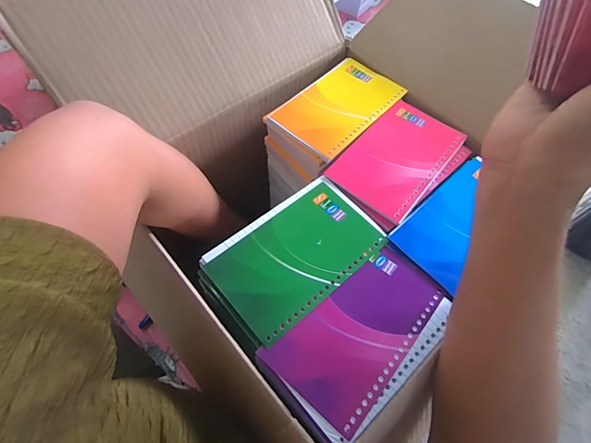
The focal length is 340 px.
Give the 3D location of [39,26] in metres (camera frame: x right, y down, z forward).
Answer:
(-0.192, -0.146, 0.258)

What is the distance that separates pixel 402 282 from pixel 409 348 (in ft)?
0.164

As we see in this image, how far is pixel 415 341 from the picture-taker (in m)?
0.246

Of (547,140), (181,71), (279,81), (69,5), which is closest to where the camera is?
(547,140)

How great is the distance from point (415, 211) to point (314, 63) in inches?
8.13

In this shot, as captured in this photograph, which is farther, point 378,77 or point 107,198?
point 378,77

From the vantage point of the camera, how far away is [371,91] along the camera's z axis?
14.53 inches

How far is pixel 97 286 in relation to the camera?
0.481 feet

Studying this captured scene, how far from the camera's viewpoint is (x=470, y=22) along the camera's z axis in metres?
0.367

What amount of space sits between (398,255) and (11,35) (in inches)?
13.26

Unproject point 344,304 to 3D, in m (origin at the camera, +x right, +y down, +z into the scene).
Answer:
(0.036, 0.062, 0.257)

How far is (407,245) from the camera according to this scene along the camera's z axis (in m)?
0.285

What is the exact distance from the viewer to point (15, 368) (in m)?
0.101

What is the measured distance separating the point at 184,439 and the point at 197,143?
25.3cm

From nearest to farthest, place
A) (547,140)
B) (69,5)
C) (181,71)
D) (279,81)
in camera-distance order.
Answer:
(547,140) < (69,5) < (181,71) < (279,81)

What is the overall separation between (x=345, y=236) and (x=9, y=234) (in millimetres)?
217

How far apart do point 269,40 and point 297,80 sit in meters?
0.051

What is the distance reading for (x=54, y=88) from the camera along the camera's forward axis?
0.270m

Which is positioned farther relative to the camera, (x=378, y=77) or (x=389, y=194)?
(x=378, y=77)

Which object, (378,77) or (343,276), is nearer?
(343,276)

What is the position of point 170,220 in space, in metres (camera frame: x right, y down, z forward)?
(-0.101, -0.001, 0.277)

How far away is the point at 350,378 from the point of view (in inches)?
9.14

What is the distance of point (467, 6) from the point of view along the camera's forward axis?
1.209 ft
